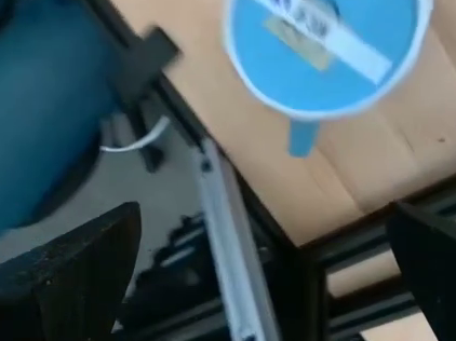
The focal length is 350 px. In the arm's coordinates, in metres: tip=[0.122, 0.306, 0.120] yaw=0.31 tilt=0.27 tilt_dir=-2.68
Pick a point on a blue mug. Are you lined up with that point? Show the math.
Blue mug: pixel (324, 23)
Where the gripper would land: (296, 135)
Gap right in the image ~ 0.010 m
Gap up in the image ~ 0.055 m
Image right, in the arm's axes = (cos(yaw), sin(yaw)) = (cos(0.31), sin(0.31)) = (0.952, 0.305)
Image up, in the arm's axes = (-sin(yaw), cos(yaw)) = (-0.305, 0.952)
Move = gap right * image right + gap up * image up = 0.010 * (0.952, 0.305) + 0.055 * (-0.305, 0.952) = (-0.007, 0.055) m
Goal = tip + move = (0.122, 0.306) + (-0.007, 0.055) = (0.115, 0.361) m
Distance to move = sqrt((-0.007)**2 + 0.055**2) = 0.055 m
Lined up (within 0.02 m)? 0.055 >= 0.02, so no
